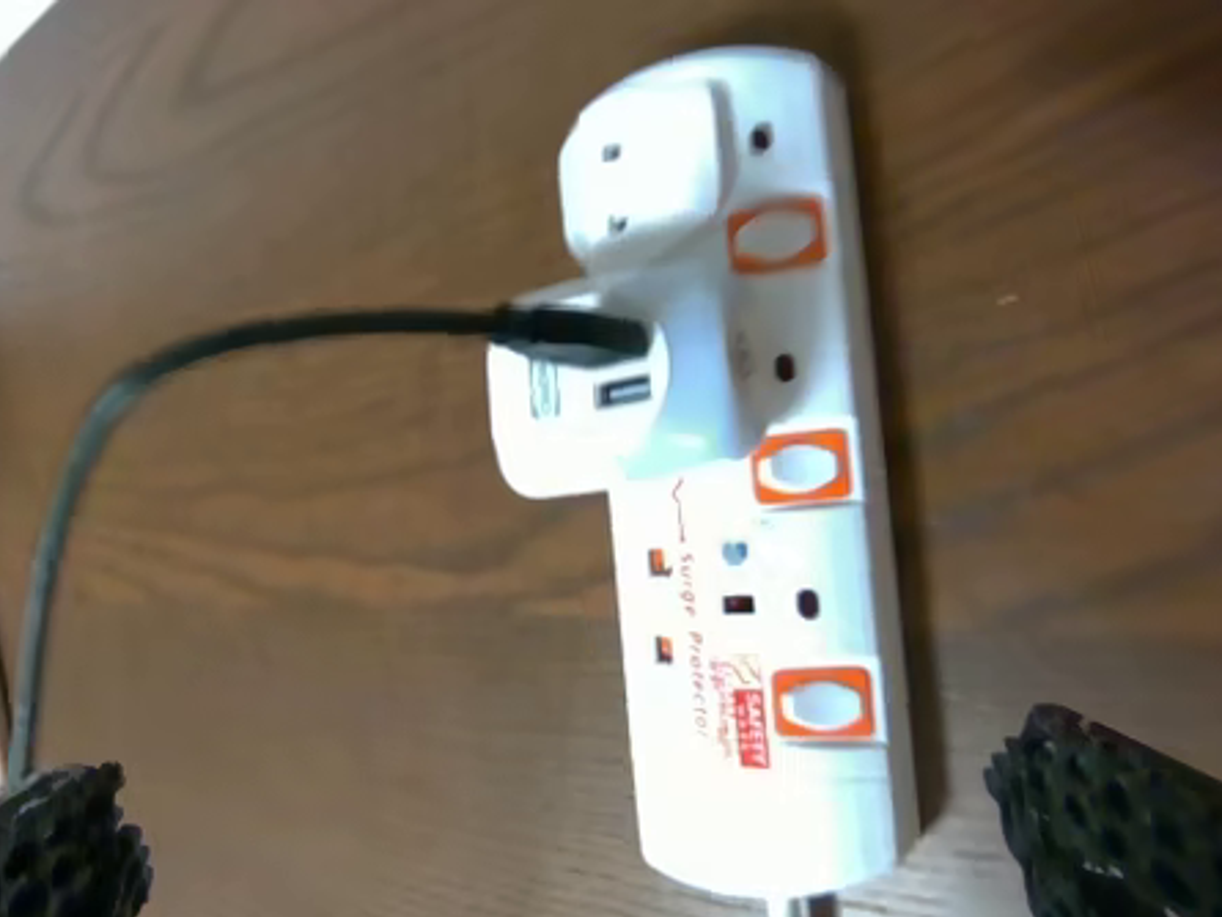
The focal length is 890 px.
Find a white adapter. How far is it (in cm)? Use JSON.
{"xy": [591, 413], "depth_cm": 19.7}
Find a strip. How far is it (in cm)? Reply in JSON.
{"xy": [770, 797], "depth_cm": 20.5}
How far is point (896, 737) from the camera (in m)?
0.200
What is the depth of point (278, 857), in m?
0.385
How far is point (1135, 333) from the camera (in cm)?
18.0
